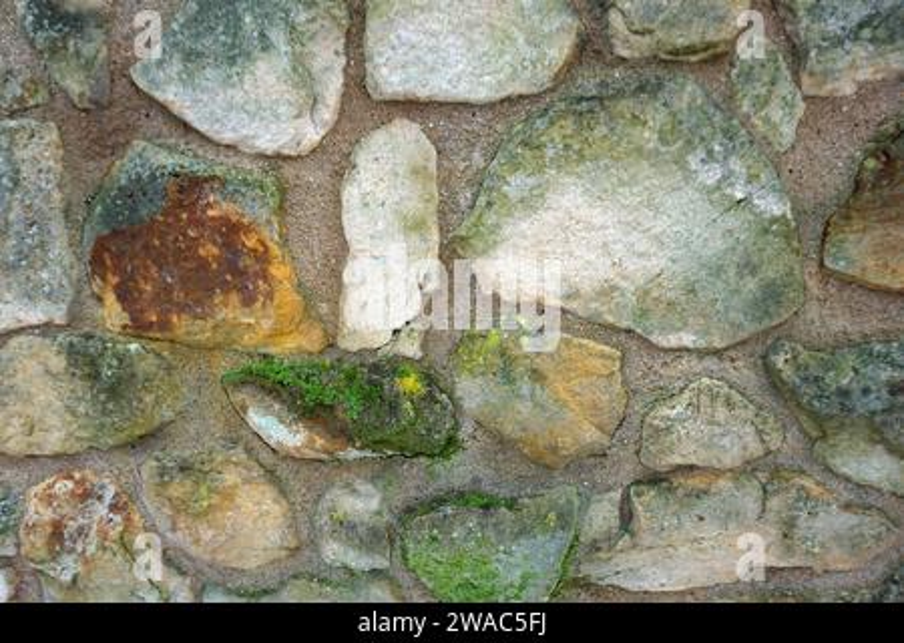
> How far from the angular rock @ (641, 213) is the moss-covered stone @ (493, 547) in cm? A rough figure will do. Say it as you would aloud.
forty-four centimetres
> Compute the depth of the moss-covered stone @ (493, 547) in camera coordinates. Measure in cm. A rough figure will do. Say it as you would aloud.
one hundred ninety-five centimetres
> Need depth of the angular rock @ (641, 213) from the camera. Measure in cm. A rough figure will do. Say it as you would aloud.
one hundred eighty-three centimetres
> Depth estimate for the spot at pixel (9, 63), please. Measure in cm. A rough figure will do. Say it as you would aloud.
one hundred eighty-four centimetres
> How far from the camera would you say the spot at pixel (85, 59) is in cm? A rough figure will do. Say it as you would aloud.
one hundred eighty-two centimetres
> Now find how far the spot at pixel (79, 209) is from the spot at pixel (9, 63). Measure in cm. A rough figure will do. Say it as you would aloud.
eighteen centimetres
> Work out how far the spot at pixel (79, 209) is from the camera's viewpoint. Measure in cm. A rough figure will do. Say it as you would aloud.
one hundred eighty-eight centimetres
